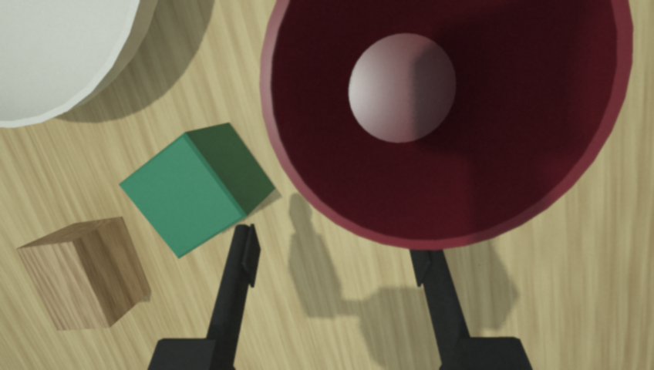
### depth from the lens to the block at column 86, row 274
about 18.6 centimeters

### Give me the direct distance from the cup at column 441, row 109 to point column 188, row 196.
about 13.4 centimeters

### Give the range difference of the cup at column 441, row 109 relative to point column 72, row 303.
about -3.2 centimeters

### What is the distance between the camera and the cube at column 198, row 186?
about 14.7 centimeters

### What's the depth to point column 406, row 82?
about 16.1 centimeters

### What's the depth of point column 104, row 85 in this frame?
about 14.3 centimeters

